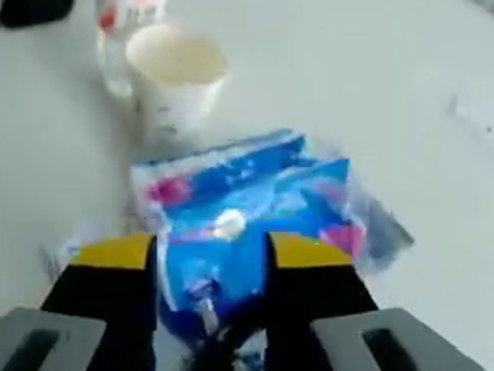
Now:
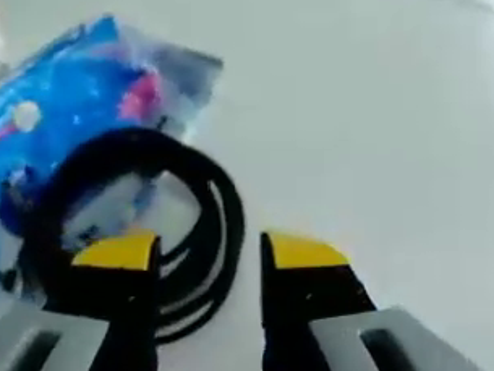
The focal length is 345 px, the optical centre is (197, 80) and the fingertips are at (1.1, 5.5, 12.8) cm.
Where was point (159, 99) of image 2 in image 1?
[352, 254]
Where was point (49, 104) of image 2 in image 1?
[254, 219]
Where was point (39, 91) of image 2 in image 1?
[253, 207]
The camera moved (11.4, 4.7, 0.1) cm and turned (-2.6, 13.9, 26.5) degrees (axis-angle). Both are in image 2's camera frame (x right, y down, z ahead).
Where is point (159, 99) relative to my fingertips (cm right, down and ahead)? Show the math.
Match in image 1: (352, 254)
Lens distortion: too large to triangulate
Depth by eye ≈ 21.2 cm
Right of the camera = (x - centre x) * depth / focal length = (159 - 197) * 21.2 / 345 = -2.3 cm
Down from the camera = (y - centre y) * depth / focal length = (99 - 80) * 21.2 / 345 = 1.2 cm
From the fingertips = (right, down, depth) - fingertips = (-2.3, 1.2, 21.2) - (1.1, 5.5, 12.8) = (-3.4, -4.3, 8.4) cm
If I closed now, would that point be between the fingertips? no
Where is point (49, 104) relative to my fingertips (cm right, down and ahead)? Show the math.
Match in image 1: (254, 219)
Lens distortion: too large to triangulate
Depth by eye ≈ 20.2 cm
Right of the camera ≈ -9.3 cm
Down from the camera ≈ 1.5 cm
From the fingertips = (right, down, depth) - fingertips = (-9.3, 1.5, 20.2) - (1.1, 5.5, 12.8) = (-10.4, -4.0, 7.4) cm
If I closed now, would that point be between the fingertips? no
